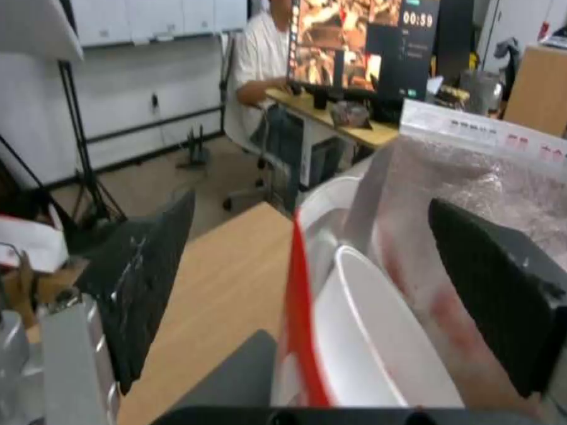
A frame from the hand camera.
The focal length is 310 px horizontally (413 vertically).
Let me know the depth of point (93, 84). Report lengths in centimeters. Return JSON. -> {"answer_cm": 246.5}
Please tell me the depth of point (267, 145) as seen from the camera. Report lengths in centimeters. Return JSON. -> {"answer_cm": 200.6}
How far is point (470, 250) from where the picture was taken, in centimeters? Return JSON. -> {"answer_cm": 10.1}
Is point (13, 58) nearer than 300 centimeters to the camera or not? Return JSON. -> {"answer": true}
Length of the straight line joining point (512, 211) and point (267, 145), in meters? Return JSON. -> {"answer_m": 1.739}
